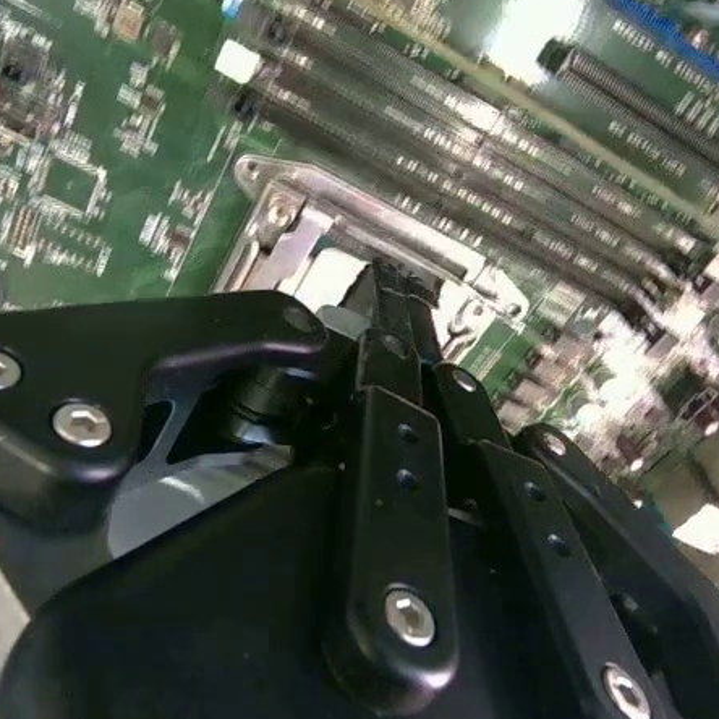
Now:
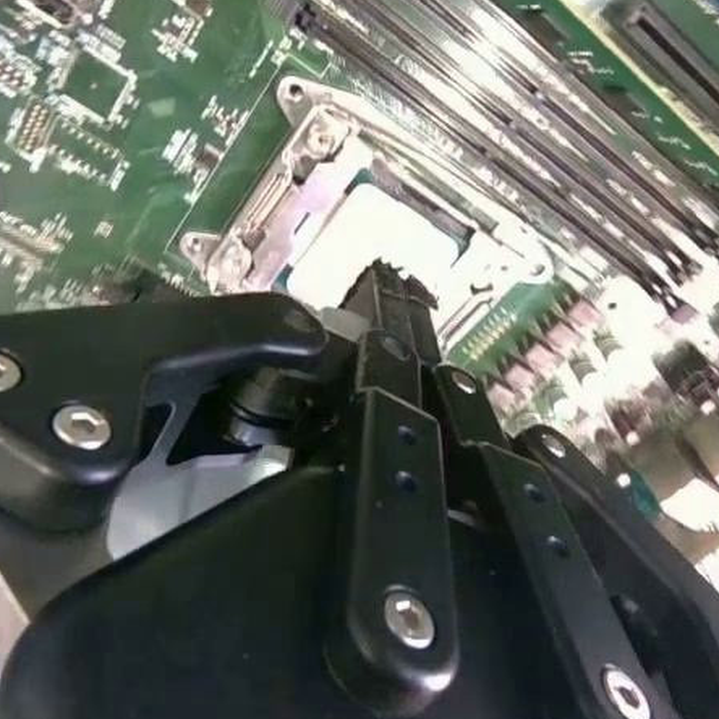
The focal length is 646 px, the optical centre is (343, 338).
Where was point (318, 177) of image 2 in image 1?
[282, 246]
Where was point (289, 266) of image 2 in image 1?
hidden
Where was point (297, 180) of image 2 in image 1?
[264, 250]
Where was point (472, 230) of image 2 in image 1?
[441, 280]
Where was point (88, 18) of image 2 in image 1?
[56, 127]
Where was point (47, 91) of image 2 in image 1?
[29, 194]
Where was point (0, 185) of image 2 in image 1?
[0, 281]
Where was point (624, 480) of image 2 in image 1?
[638, 504]
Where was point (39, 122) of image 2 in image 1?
[26, 221]
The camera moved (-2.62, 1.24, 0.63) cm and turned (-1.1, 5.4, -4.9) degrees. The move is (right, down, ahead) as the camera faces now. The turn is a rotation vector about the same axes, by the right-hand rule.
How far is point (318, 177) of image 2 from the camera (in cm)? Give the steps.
Match in image 1: (282, 246)
Lens distortion: small
Corrected for the turn = (282, 246) rotated by (1.1, -5.4, 4.9) degrees = (228, 224)
Parallax in x = 228 − 318 = -90 px
Pixels from centre = 228 − 343 = -115 px
Depth = (focal length × move right − pixels from centre × move ahead) ÷ parallax = (646 × (-2.62) − (-115) × 0.63) ÷ (-90) = (-1692.52 − (-72.45)) ÷ (-90) = -1620.07 ÷ (-90) = 18.0 cm
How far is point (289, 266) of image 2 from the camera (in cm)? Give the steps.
Match in image 1: hidden, so can't triangulate
Depth by eye ≈ 19.7 cm
